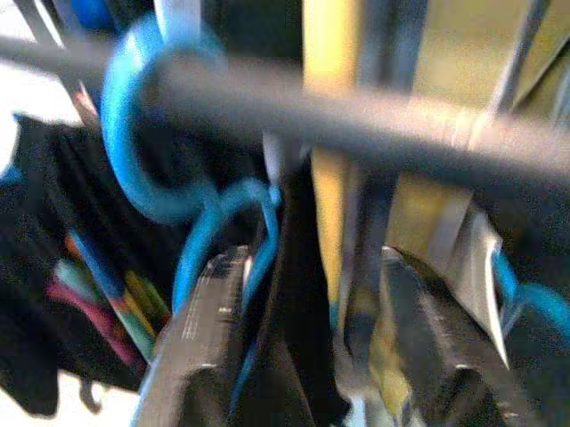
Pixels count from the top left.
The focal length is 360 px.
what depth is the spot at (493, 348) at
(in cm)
about 7.0 centimeters
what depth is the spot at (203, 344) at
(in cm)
about 6.8 centimeters
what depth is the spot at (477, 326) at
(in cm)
about 7.5 centimeters
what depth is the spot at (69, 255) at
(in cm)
about 34.9 centimeters
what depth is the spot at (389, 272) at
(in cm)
about 10.2 centimeters
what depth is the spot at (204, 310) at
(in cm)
about 7.5 centimeters
